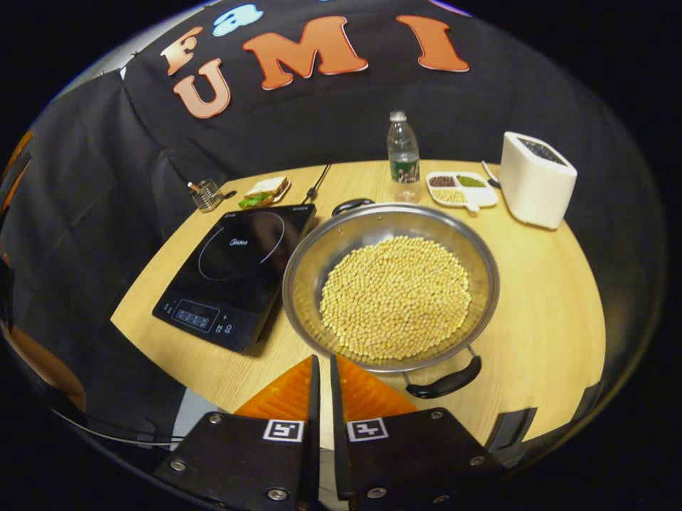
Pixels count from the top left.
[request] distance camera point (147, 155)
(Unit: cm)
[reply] about 63 centimetres
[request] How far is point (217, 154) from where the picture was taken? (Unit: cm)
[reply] about 73 centimetres
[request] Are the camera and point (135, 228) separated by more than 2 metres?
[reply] no
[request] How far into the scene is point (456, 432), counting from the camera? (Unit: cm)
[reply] about 5 centimetres
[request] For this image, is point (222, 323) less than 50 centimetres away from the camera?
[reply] yes
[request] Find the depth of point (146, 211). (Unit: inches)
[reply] about 32 inches
